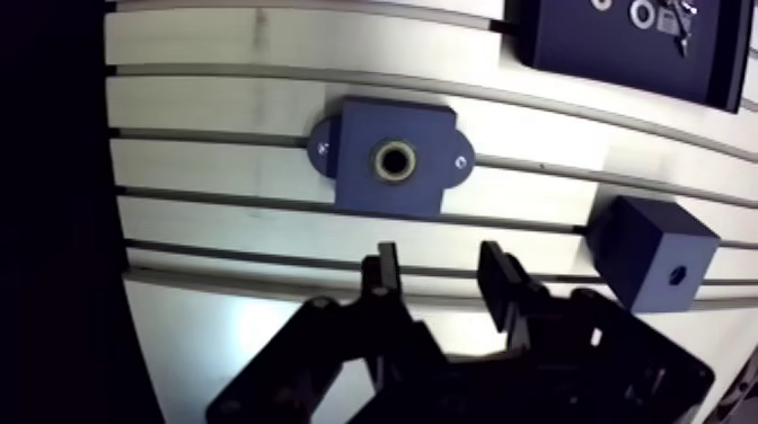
If you could just squeeze the bearing through an opening, would the housing make it through that same opening? -> no
When sorting by increasing size, is it an error if the housing comes earlier than the bearing? -> yes
